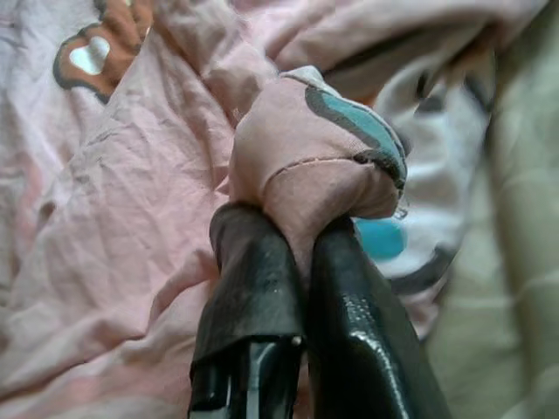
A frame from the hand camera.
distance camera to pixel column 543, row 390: 15 cm.
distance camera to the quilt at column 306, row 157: 7 cm.
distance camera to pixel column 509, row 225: 19 cm.
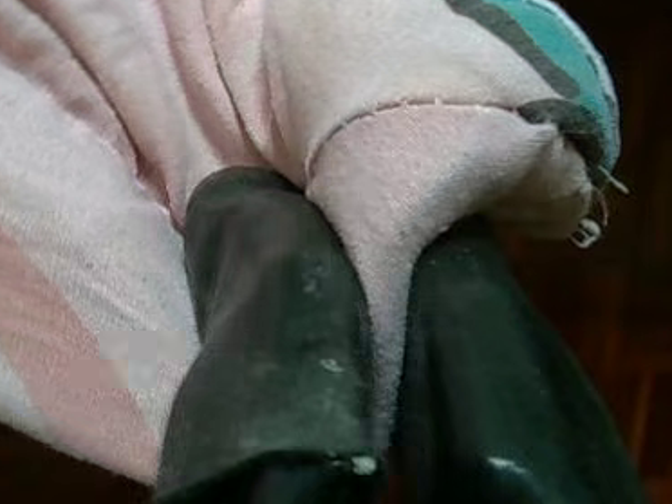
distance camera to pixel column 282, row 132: 9 cm.
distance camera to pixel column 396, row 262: 6 cm.
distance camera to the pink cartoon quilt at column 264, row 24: 10 cm.
